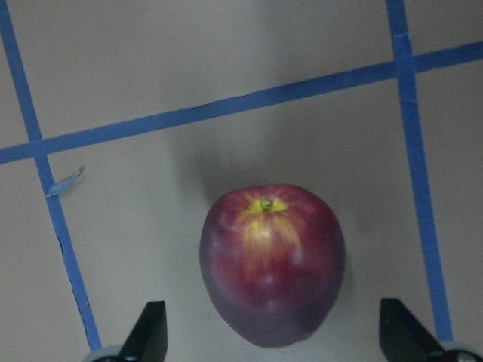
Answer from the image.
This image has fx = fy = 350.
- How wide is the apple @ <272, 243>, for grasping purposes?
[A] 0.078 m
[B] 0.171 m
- A
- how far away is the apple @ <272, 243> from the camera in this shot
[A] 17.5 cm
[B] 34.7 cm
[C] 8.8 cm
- A
